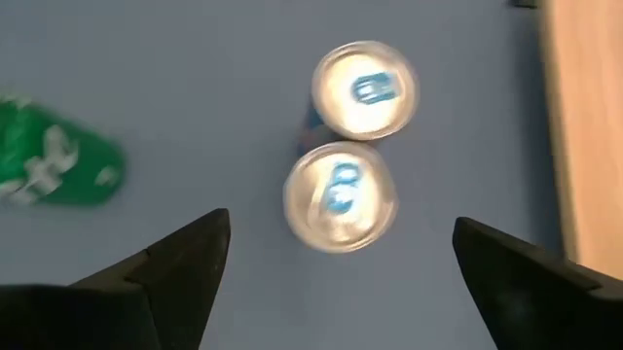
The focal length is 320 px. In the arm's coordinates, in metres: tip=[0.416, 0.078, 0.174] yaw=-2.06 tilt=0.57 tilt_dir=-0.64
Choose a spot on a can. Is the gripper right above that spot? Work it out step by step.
Can: pixel (341, 198)
Where the gripper would land: (329, 233)
Offset right in the image: about 0.005 m
Offset up in the image: about 0.016 m
Image right, in the arm's axes = (cos(yaw), sin(yaw)) = (cos(-2.06), sin(-2.06)) = (-0.470, -0.883)
Image up, in the arm's axes = (-sin(yaw), cos(yaw)) = (0.883, -0.470)
Move = offset right * image right + offset up * image up = 0.005 * (-0.470, -0.883) + 0.016 * (0.883, -0.470) = (0.012, -0.012) m
New position = tip + move = (0.416, 0.078) + (0.012, -0.012) = (0.428, 0.066) m
Distance to move = sqrt(0.012^2 + (-0.012)^2) = 0.017 m
Lined up (within 0.02 m)? 0.017 < 0.02, so yes
